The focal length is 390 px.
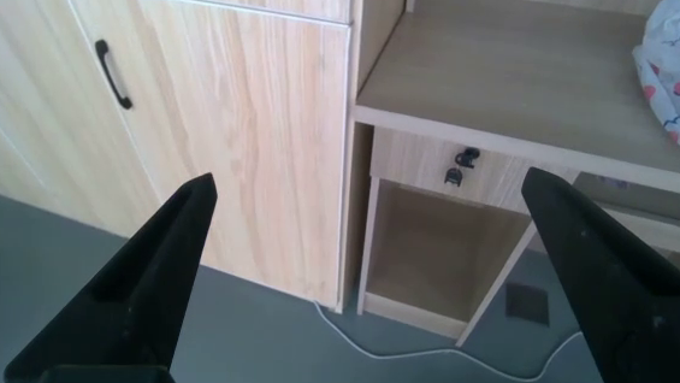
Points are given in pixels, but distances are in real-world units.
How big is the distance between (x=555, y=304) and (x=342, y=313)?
0.588 metres

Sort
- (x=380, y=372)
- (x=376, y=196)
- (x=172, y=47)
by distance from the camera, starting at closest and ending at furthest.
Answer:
1. (x=172, y=47)
2. (x=376, y=196)
3. (x=380, y=372)

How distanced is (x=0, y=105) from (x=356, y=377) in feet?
3.371

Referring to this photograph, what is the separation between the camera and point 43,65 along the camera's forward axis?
2.357ft

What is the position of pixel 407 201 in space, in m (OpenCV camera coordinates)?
(0.195, 0.031, 1.167)

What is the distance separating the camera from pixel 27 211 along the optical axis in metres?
1.264

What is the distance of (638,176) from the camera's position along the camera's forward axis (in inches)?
20.07

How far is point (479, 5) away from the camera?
78.8 centimetres

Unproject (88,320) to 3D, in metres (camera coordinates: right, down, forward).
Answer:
(-0.049, 0.025, 0.075)

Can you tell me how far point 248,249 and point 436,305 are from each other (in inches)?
18.70

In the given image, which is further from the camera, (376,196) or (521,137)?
(376,196)

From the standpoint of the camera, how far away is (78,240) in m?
1.199

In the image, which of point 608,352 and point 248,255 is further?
point 248,255

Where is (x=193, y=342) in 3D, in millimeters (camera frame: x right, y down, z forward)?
(-380, 391, 1008)

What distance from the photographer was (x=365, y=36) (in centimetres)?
53.8

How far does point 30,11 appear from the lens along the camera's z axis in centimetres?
63.6

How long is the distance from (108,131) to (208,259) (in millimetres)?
403

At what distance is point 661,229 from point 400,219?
624 millimetres

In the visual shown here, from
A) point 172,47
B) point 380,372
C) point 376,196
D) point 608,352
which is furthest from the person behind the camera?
point 380,372

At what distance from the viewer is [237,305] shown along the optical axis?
3.518 feet

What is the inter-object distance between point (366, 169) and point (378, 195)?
0.058 meters

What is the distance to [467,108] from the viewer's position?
1.859ft

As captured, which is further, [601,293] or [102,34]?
[102,34]
